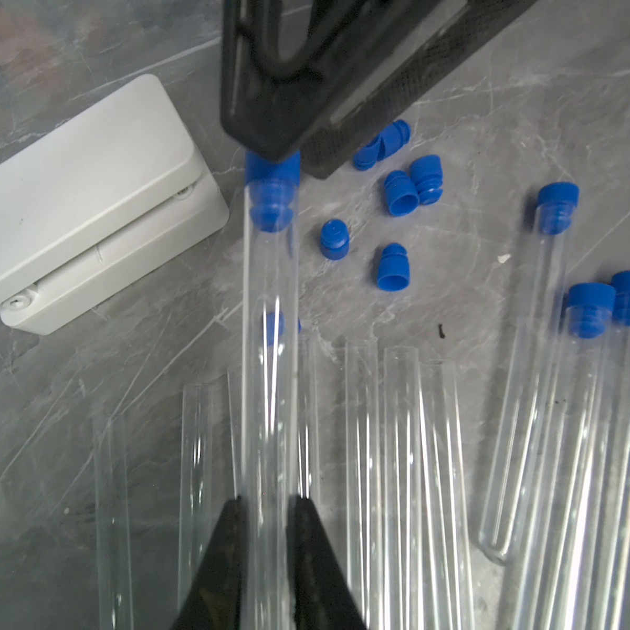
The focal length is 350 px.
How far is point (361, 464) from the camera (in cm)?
16.4
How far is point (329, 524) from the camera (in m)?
0.160
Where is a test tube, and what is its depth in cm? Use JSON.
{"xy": [542, 265], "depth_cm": 17.1}
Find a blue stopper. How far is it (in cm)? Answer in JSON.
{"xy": [395, 268], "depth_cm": 17.0}
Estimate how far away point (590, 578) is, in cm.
13.7
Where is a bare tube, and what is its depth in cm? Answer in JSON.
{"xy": [363, 460], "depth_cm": 16.4}
